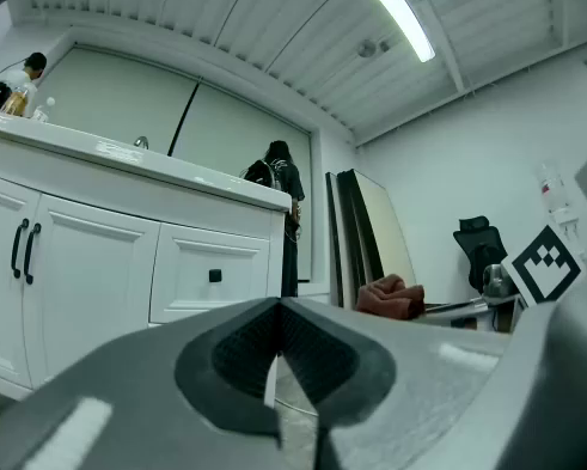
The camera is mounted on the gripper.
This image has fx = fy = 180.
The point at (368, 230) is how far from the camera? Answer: The point at (368, 230) sits about 1.90 metres away.
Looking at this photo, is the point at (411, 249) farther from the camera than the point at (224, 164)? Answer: Yes.
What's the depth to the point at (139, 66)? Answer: Its depth is about 1.07 metres.
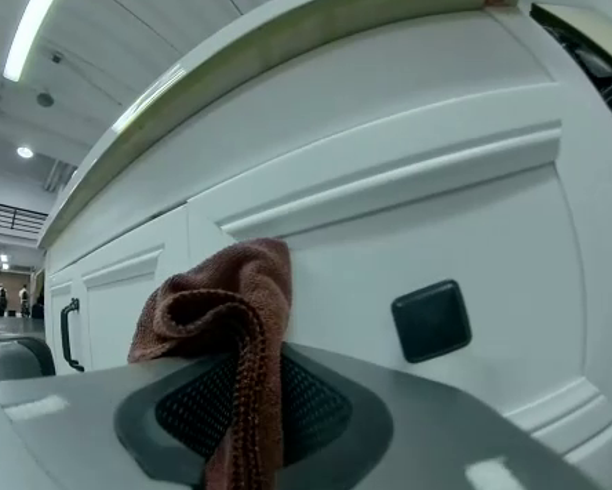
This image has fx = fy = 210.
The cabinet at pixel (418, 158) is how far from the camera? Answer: The cabinet at pixel (418, 158) sits about 0.10 metres away.
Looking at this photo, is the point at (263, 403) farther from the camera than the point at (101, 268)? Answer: No.
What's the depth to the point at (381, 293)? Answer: Its depth is about 0.11 metres.
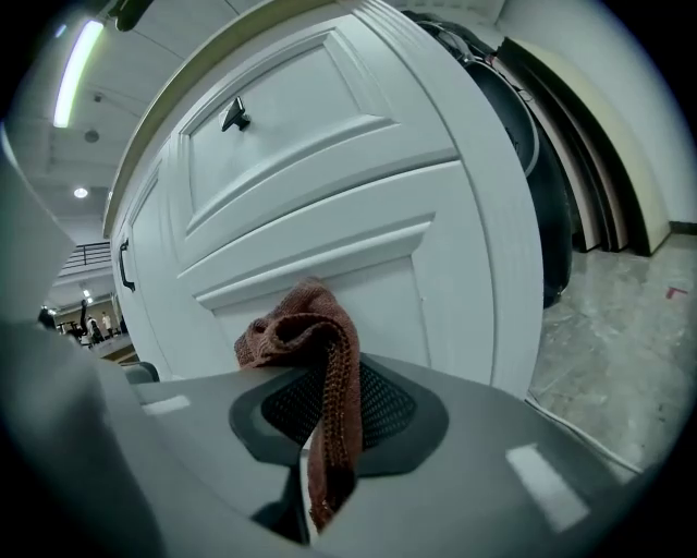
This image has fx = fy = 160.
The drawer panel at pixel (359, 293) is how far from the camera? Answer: The drawer panel at pixel (359, 293) sits about 0.11 metres away.
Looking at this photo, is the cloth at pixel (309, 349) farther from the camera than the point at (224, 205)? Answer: No.
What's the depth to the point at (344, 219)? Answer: Its depth is about 0.10 metres.
